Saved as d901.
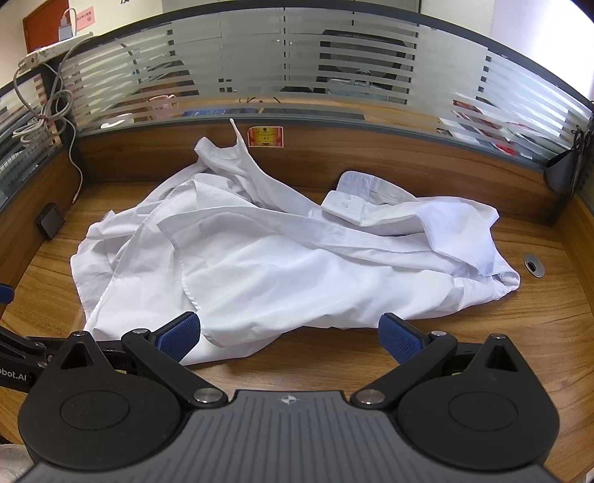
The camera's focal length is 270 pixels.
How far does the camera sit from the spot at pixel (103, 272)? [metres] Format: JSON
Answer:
{"answer_m": 0.338}
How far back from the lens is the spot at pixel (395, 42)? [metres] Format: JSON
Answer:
{"answer_m": 0.307}
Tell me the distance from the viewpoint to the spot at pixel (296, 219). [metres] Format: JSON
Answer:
{"answer_m": 0.339}
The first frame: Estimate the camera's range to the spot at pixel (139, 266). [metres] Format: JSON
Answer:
{"answer_m": 0.324}
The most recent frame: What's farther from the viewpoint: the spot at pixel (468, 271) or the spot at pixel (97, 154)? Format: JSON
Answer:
{"answer": "spot at pixel (97, 154)"}
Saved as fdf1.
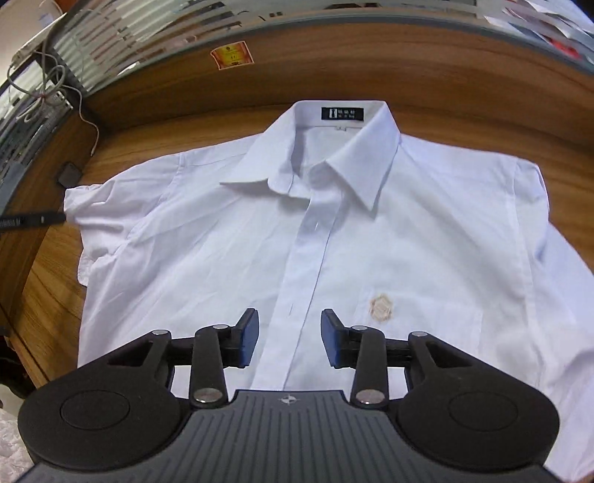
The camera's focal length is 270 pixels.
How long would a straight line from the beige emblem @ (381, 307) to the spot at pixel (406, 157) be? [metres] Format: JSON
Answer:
{"answer_m": 0.163}
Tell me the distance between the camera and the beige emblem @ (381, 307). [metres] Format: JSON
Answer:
{"answer_m": 0.223}
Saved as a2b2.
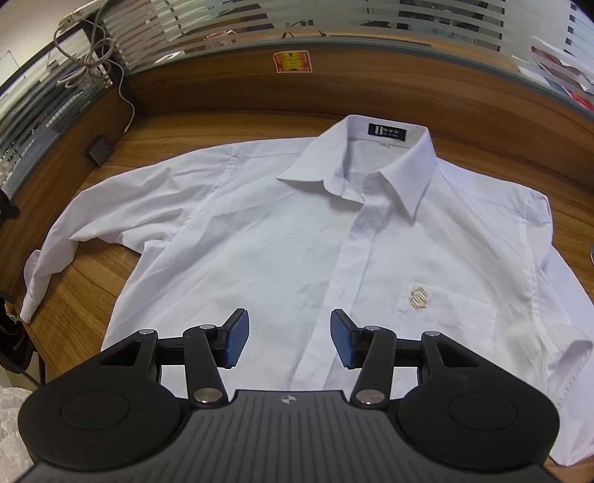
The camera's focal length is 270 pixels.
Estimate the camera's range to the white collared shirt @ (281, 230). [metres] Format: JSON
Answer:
{"answer_m": 0.327}
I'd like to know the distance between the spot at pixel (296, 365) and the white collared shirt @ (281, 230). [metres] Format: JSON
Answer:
{"answer_m": 0.154}
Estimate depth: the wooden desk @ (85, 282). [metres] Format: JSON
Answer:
{"answer_m": 0.371}
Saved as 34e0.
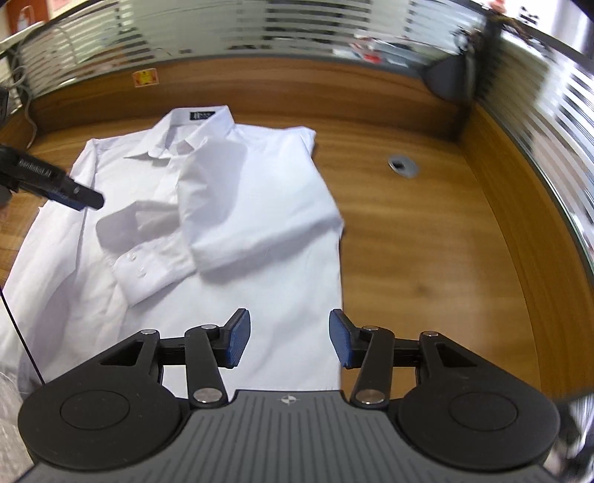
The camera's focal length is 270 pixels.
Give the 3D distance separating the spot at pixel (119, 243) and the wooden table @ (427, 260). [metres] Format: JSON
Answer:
{"answer_m": 0.400}
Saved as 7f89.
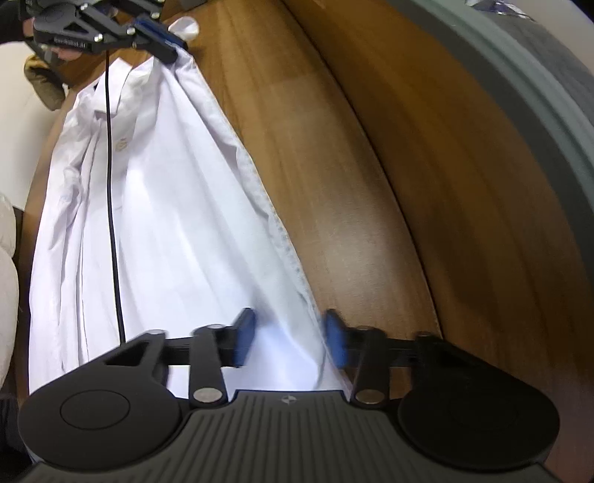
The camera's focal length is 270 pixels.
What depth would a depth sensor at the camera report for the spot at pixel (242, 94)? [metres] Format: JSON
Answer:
{"answer_m": 0.218}
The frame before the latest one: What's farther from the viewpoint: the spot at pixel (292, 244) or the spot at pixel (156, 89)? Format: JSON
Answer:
{"answer": "spot at pixel (156, 89)"}
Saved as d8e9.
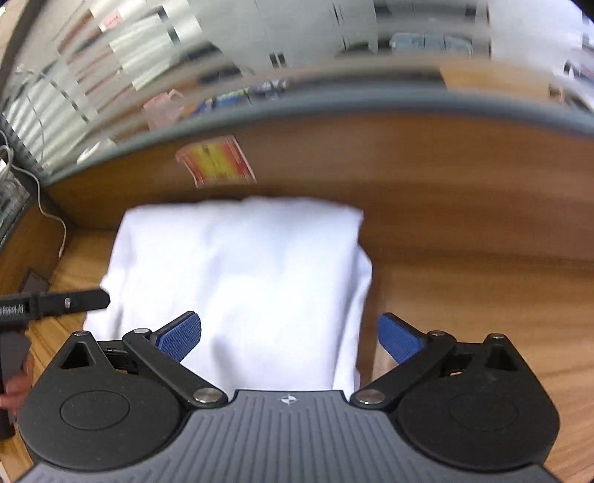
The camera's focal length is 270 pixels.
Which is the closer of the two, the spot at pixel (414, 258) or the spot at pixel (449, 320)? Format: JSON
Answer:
{"answer": "spot at pixel (449, 320)"}
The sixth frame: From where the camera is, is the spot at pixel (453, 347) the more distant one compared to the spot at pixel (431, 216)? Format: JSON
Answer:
{"answer": false}
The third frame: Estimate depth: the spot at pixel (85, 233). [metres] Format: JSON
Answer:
{"answer_m": 0.370}
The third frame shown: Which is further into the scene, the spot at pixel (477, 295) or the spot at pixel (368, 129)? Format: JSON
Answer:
{"answer": "spot at pixel (368, 129)"}
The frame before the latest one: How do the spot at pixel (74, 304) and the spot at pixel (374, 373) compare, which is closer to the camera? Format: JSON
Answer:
{"answer": "spot at pixel (374, 373)"}
